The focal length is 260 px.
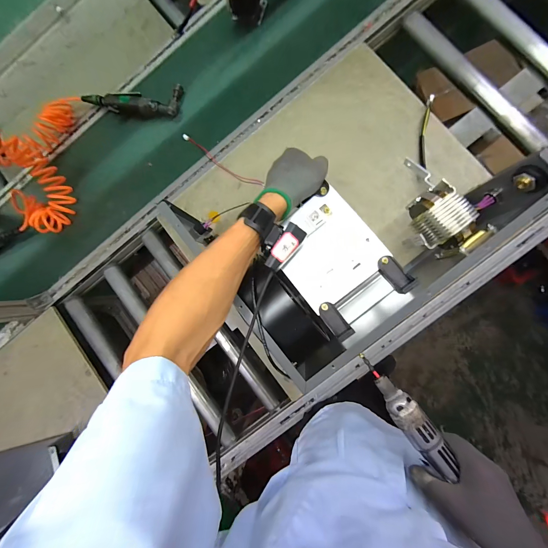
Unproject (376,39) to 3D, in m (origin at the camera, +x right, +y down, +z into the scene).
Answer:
(0.262, -0.599, 0.663)

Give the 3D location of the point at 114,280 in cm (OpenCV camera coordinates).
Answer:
(-44.9, 1.8, 72.8)

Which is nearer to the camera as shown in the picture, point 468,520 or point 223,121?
point 468,520

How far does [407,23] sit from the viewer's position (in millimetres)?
671

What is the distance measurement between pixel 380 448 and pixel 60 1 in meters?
0.739

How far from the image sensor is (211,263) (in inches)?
11.40

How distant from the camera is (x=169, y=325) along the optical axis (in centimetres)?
25.8

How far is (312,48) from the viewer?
26.68 inches

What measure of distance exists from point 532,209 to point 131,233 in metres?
0.837

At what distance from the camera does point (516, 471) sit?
1.258 metres

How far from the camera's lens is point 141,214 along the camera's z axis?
71.2cm

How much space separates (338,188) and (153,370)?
1.927 ft

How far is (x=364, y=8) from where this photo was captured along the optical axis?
66.7 centimetres

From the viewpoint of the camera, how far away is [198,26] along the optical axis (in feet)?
2.363

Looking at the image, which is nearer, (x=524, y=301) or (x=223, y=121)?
(x=223, y=121)

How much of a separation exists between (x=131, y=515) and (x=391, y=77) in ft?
2.870

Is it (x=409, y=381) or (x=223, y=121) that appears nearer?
(x=223, y=121)

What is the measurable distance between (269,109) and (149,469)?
76.0cm

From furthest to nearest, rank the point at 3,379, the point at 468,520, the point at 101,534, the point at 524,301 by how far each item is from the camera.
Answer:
the point at 524,301
the point at 3,379
the point at 468,520
the point at 101,534

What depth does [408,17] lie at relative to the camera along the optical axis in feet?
2.197

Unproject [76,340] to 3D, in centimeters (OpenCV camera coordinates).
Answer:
(-55.5, 18.7, 72.7)

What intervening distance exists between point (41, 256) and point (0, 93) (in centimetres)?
51.9

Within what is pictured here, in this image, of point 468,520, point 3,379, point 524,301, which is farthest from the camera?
point 524,301
